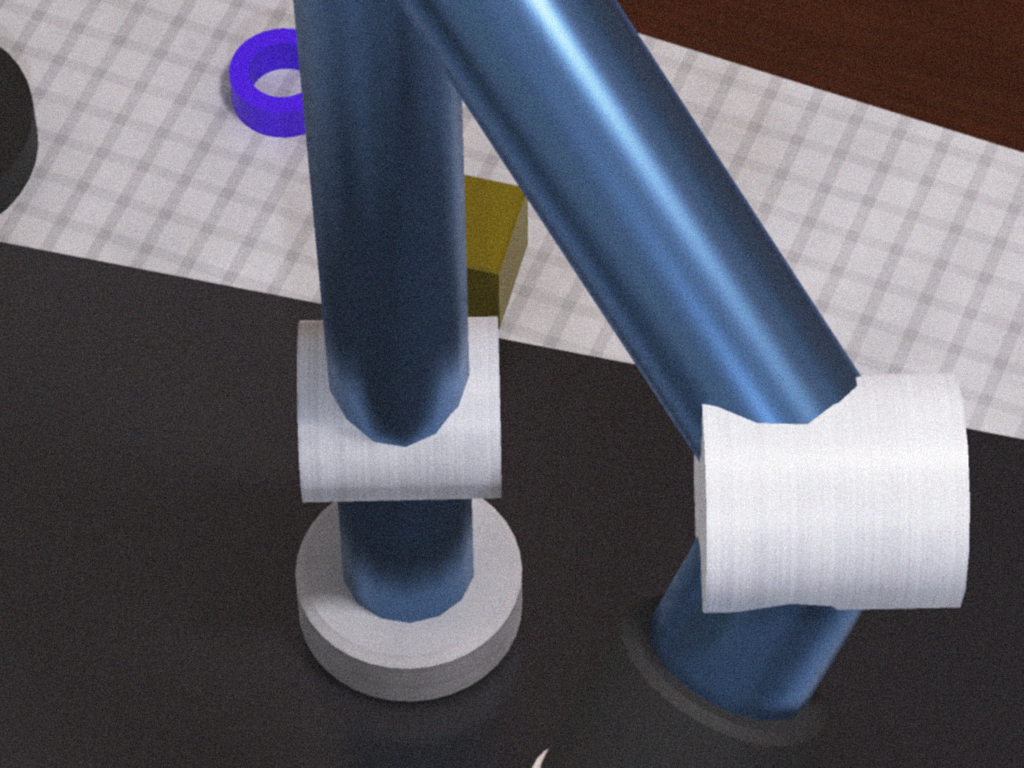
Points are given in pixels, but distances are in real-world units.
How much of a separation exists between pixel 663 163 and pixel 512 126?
4.7 cm

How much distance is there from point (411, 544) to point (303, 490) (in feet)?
0.226

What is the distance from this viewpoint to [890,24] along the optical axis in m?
3.047

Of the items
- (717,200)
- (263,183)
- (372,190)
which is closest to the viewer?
(717,200)

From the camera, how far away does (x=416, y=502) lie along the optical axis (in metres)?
1.659

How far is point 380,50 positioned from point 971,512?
534mm

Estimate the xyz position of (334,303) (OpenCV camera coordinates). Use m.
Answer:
(-0.065, -0.030, 1.534)

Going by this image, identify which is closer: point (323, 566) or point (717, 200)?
point (717, 200)

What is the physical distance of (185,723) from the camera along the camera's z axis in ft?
5.732

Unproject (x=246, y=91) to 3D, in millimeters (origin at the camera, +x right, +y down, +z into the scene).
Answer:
(-122, -135, 1916)

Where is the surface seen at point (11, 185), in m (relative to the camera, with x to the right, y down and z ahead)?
(-0.228, -0.090, 1.895)

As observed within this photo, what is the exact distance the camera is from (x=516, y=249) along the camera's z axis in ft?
6.100

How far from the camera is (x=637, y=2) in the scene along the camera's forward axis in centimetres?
306.0

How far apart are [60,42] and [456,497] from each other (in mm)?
420

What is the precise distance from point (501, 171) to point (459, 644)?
10.93 inches

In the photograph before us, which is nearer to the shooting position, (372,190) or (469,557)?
(372,190)

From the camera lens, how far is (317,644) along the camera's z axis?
1.747 meters

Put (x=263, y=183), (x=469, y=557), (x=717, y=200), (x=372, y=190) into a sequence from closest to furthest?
(x=717, y=200) < (x=372, y=190) < (x=469, y=557) < (x=263, y=183)

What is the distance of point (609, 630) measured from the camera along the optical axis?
1.772 meters

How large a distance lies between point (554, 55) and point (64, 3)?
762 mm

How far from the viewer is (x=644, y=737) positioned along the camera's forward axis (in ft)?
4.247

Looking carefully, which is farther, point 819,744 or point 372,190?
point 819,744

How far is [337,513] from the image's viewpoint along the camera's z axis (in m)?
1.764
